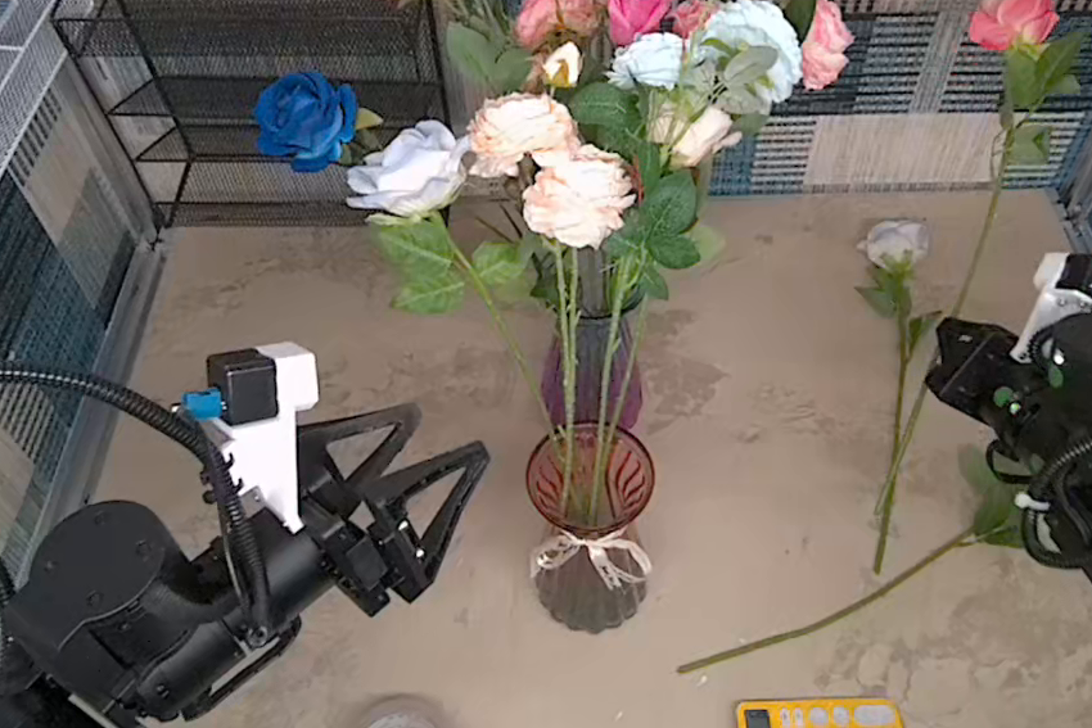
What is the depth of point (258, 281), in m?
1.170
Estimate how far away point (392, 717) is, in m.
0.801
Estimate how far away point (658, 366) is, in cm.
108.0
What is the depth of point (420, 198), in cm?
63.3
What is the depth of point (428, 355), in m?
1.090
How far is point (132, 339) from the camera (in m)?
1.127
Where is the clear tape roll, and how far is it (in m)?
(388, 713), 0.801 m
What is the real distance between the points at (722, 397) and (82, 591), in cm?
74.0
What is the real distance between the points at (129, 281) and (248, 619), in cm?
86.3
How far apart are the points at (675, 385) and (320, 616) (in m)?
0.429
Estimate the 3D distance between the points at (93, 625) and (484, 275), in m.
0.360
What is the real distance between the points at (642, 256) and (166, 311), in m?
0.671
